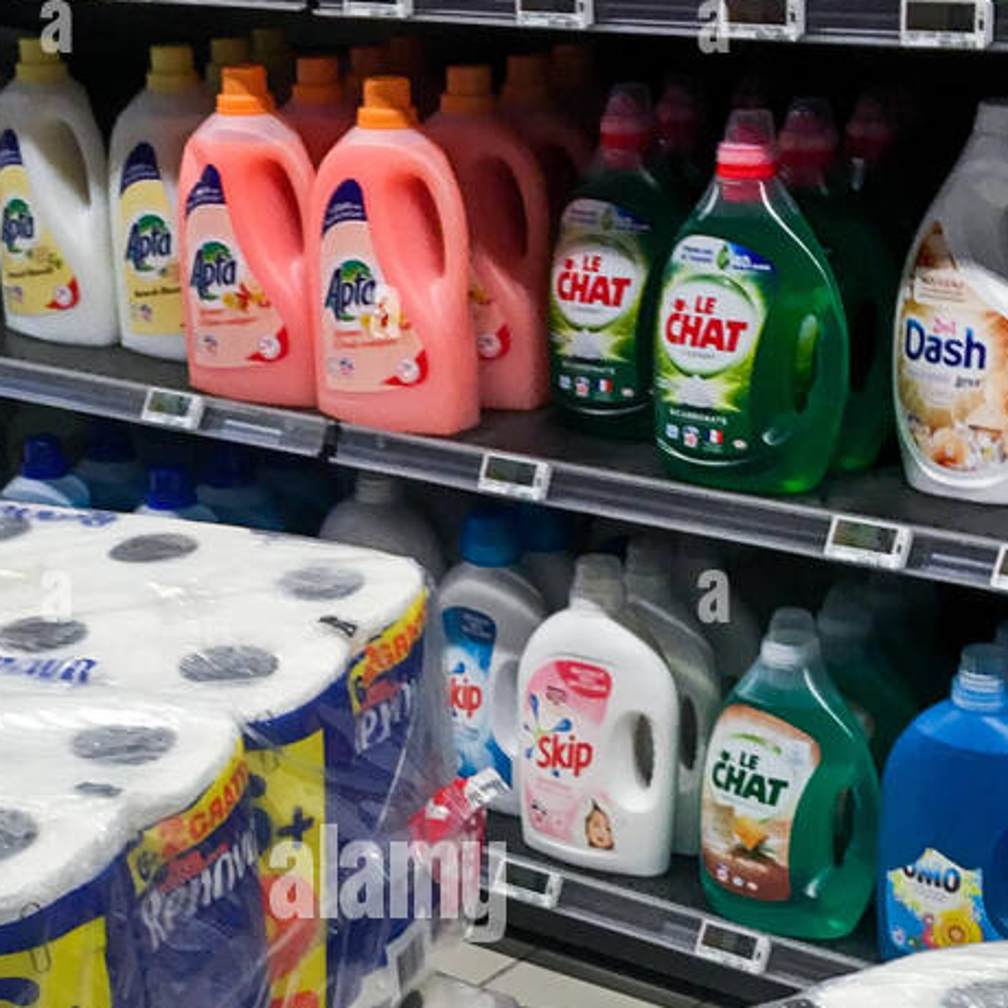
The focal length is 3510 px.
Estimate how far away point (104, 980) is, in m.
1.53
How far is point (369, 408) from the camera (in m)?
2.56
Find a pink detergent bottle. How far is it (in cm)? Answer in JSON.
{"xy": [391, 277], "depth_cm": 249.9}
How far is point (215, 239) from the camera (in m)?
2.60
